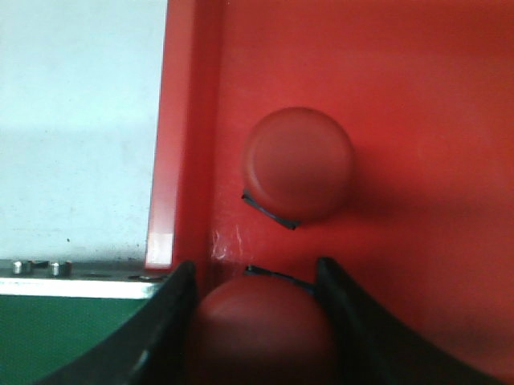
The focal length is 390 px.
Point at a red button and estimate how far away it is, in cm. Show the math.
Location: (299, 151)
Endpoints: (286, 218), (307, 109)
Size in the image = √((307 - 286)² + (218 - 109)²) = 111 px
Actual size ≈ 3.7 cm
Depth = focal length × actual size / size in the image = 390 × 3.7 / 111 = 13.0 cm
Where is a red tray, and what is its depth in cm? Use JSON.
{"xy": [414, 75], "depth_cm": 21.2}
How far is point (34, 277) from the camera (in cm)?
13.4
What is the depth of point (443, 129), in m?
0.21
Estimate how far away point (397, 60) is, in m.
0.21
